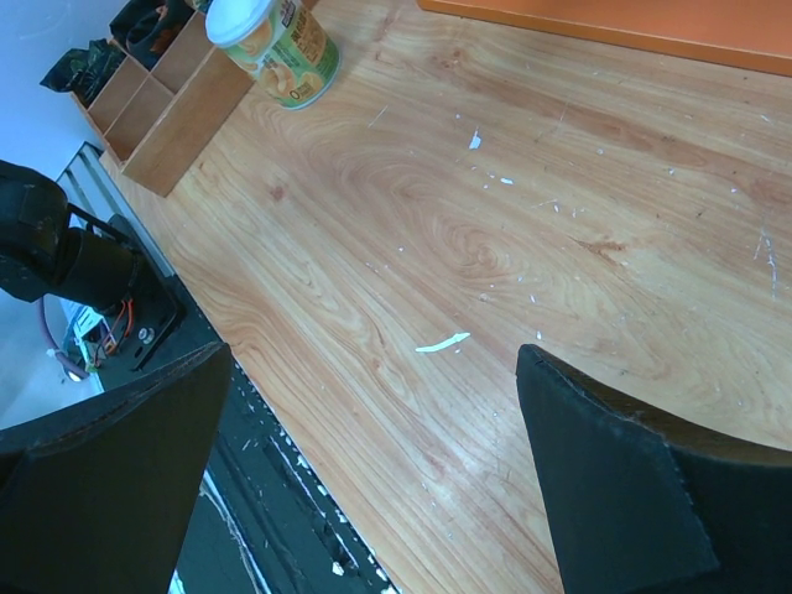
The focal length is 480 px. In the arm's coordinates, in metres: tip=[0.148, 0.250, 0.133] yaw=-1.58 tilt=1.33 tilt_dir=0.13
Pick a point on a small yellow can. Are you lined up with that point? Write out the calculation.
Small yellow can: pixel (274, 37)
Where the gripper would land if lowered vertically: (497, 420)
Gap right in the picture ≈ -0.128 m
Gap up in the picture ≈ 0.289 m
Picture right, in the arm's axes = (cos(yaw), sin(yaw)) = (cos(-1.58), sin(-1.58)) = (-0.009, -1.000)
Picture up, in the arm's axes = (-sin(yaw), cos(yaw)) = (1.000, -0.009)
Move = gap right * picture right + gap up * picture up = -0.128 * (-0.009, -1.000) + 0.289 * (1.000, -0.009) = (0.290, 0.125) m
Target = tip + move = (0.148, 0.250) + (0.290, 0.125) = (0.438, 0.375) m
Distance to move = sqrt(0.290^2 + 0.125^2) = 0.316 m
Lined up (within 0.02 m)? 0.316 >= 0.02, so no
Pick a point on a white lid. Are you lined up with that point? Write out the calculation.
White lid: pixel (232, 19)
Where the gripper would land if lowered vertically: (497, 420)
Gap right in the picture ≈ -0.150 m
Gap up in the picture ≈ 0.296 m
Picture right, in the arm's axes = (cos(yaw), sin(yaw)) = (cos(-1.58), sin(-1.58)) = (-0.009, -1.000)
Picture up, in the arm's axes = (-sin(yaw), cos(yaw)) = (1.000, -0.009)
Move = gap right * picture right + gap up * picture up = -0.150 * (-0.009, -1.000) + 0.296 * (1.000, -0.009) = (0.297, 0.147) m
Target = tip + move = (0.148, 0.250) + (0.297, 0.147) = (0.445, 0.397) m
Distance to move = sqrt(0.297^2 + 0.147^2) = 0.331 m
Lined up (within 0.02 m)? 0.331 >= 0.02, so no
